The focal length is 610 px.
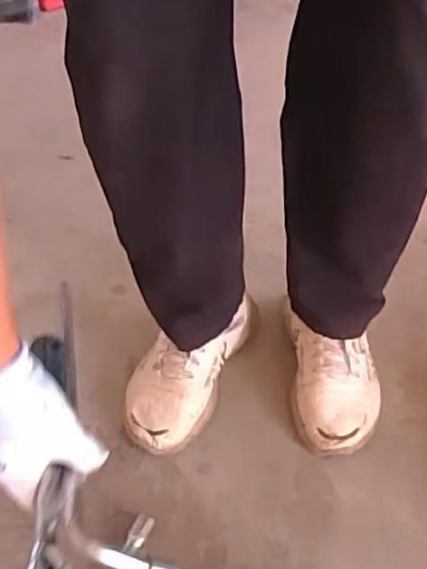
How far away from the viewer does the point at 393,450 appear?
26.93 inches

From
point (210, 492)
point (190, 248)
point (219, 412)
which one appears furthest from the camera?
point (219, 412)

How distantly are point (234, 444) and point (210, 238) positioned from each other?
250mm

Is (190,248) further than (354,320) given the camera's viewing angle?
No

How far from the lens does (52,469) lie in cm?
49.1

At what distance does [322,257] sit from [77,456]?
0.306m

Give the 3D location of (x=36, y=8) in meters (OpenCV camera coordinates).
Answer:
(-0.475, -0.737, 1.693)

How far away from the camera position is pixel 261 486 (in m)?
0.650

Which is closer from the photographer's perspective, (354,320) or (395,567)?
(395,567)

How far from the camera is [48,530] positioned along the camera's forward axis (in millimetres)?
476

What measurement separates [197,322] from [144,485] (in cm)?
18.6

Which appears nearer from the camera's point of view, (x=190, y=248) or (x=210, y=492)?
(x=190, y=248)

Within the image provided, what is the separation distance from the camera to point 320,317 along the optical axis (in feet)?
2.169

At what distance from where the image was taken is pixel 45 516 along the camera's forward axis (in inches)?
18.78

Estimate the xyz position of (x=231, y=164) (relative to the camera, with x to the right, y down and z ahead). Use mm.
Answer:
(17, -113, 584)

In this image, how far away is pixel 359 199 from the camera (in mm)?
549

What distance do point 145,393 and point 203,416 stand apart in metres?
0.073

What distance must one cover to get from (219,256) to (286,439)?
237mm

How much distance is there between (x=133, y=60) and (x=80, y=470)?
12.49 inches

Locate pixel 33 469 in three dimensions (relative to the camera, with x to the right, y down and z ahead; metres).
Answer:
(-0.145, 0.150, 0.481)

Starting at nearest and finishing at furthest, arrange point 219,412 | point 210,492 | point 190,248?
point 190,248 < point 210,492 < point 219,412

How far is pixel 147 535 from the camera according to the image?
1.954ft

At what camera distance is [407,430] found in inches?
27.77
